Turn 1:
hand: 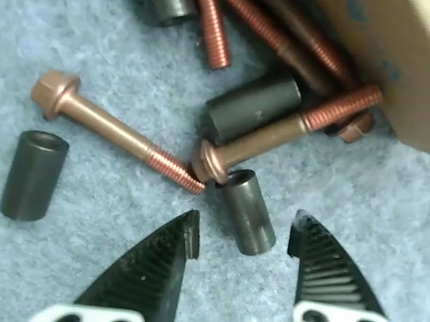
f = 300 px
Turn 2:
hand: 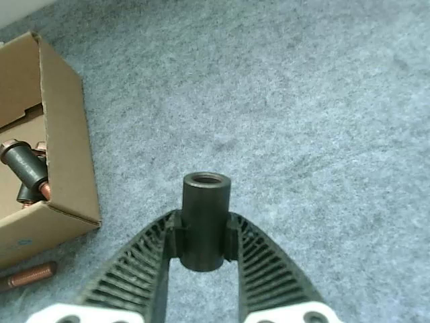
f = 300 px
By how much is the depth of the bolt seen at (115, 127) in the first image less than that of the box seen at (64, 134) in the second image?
0.089 m
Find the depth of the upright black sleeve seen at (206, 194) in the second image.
0.109 m
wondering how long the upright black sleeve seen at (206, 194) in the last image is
0.038 m
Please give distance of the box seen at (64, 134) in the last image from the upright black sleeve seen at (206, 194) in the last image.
0.146 m
